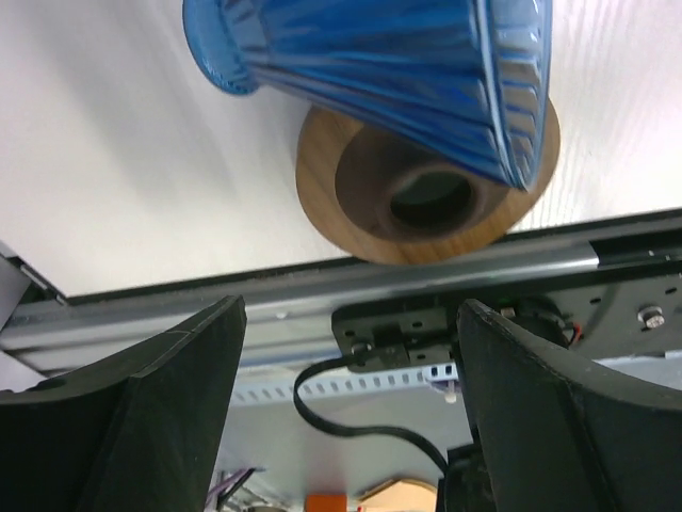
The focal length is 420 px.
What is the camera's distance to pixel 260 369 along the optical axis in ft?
0.968

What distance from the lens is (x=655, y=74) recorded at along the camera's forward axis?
14.2 centimetres

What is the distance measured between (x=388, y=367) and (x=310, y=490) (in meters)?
0.362

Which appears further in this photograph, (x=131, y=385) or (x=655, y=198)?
(x=655, y=198)

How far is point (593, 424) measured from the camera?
0.214ft

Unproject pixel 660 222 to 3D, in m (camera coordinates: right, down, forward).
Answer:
(0.153, -0.017, 0.201)

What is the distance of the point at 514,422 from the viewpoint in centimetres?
9.7

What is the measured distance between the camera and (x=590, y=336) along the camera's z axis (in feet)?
0.879

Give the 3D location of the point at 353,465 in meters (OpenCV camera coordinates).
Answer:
(0.008, 0.240, 0.476)

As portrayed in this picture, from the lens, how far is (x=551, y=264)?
0.717 ft

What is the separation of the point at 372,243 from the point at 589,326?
17.0 centimetres

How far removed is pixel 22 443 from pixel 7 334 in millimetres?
274

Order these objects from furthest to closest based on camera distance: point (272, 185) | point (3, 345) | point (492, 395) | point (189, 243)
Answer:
point (3, 345) > point (189, 243) > point (272, 185) > point (492, 395)

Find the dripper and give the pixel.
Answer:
[373, 64]

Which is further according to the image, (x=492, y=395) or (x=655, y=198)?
(x=655, y=198)

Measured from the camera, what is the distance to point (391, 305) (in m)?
0.244

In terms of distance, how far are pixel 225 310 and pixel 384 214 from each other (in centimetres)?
7.3

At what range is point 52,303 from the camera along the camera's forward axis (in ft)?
0.877
